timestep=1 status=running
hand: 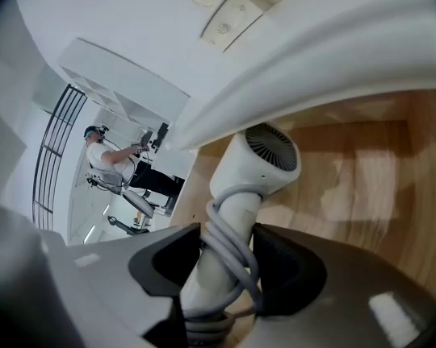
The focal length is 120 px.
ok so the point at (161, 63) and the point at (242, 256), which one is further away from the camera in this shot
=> point at (161, 63)
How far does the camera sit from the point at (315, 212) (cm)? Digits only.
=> 10.9
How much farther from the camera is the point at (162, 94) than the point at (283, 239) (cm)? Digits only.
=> 64.4
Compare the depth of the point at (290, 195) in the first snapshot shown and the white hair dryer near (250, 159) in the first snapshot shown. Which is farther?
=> point at (290, 195) in the first snapshot shown
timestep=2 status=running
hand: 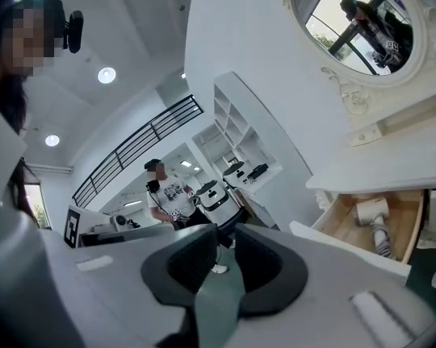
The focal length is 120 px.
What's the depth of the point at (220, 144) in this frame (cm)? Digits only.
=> 487.9
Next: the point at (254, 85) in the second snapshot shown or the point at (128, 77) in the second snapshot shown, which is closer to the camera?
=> point at (254, 85) in the second snapshot shown
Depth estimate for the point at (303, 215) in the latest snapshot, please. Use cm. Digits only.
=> 99.4
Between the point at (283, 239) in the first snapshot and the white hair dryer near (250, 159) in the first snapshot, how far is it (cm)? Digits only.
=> 5.8
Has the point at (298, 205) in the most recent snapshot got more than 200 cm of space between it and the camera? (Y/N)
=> N.
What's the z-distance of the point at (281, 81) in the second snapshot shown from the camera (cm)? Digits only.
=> 64.6
